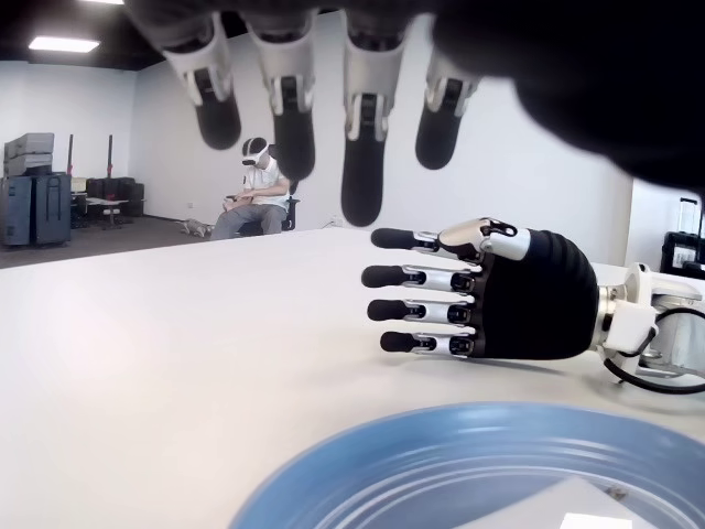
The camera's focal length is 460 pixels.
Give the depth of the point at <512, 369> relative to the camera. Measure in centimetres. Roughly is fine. 27
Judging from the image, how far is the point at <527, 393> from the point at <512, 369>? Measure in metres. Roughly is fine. 0.04
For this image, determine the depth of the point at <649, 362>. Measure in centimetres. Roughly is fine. 22
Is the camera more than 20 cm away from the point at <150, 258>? yes
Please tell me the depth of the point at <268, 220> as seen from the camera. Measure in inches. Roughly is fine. 108
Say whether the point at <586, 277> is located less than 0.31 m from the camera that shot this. yes
